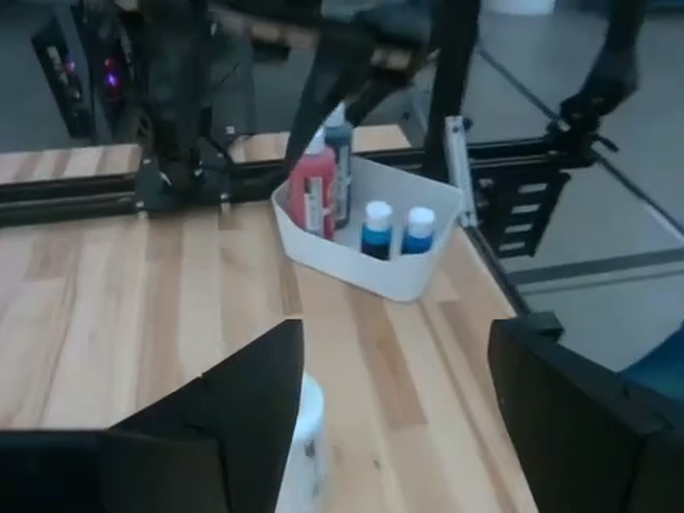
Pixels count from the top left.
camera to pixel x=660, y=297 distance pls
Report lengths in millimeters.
Roughly 1693 millimeters.
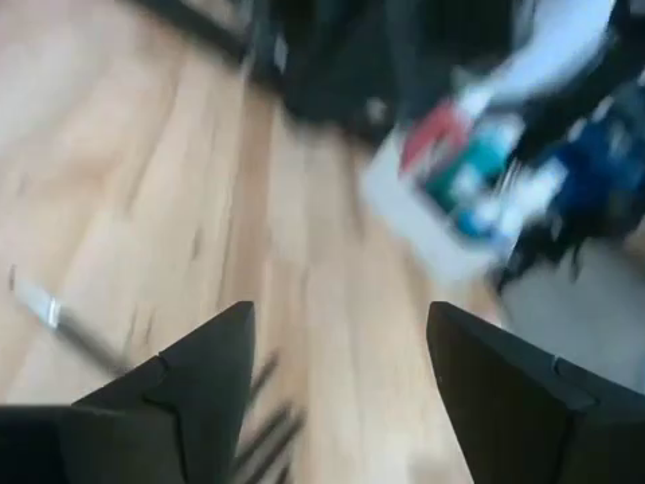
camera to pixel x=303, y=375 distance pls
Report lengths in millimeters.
Roughly 316 millimeters.
